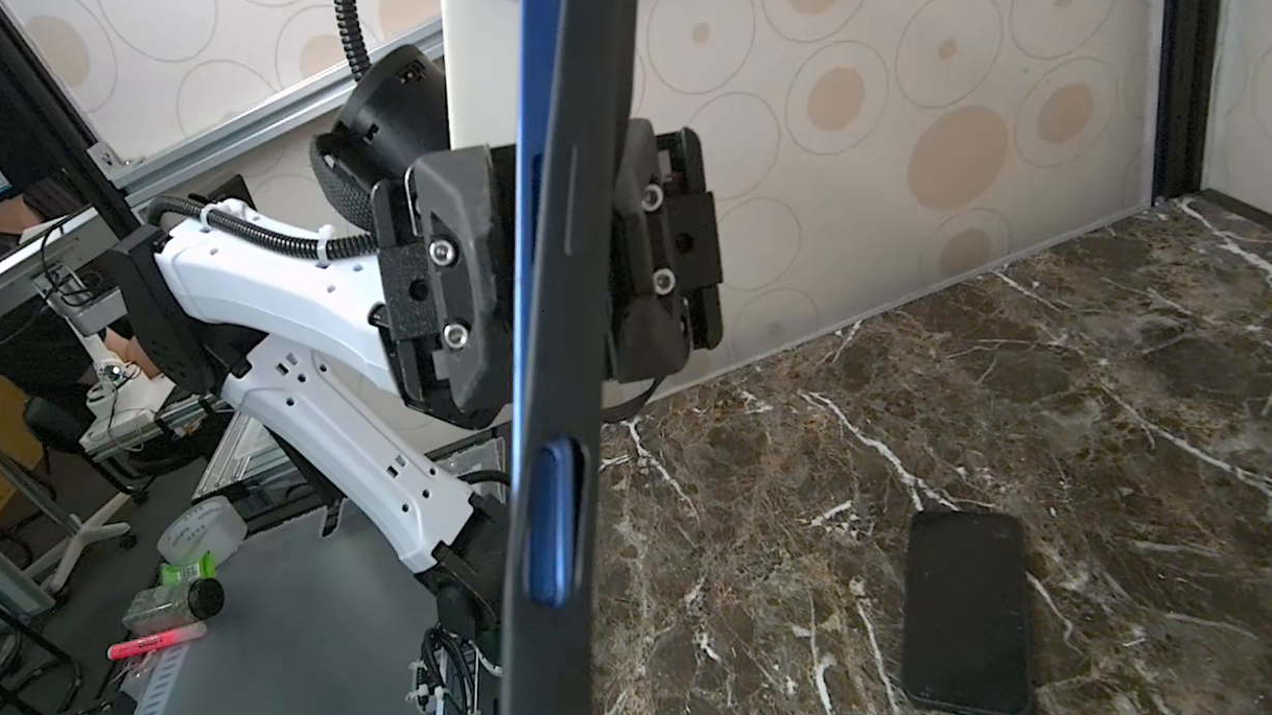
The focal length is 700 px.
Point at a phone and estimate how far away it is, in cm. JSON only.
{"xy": [963, 567], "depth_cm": 50.9}
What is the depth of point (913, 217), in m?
0.78
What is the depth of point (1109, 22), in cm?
69.0
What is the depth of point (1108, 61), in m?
0.71
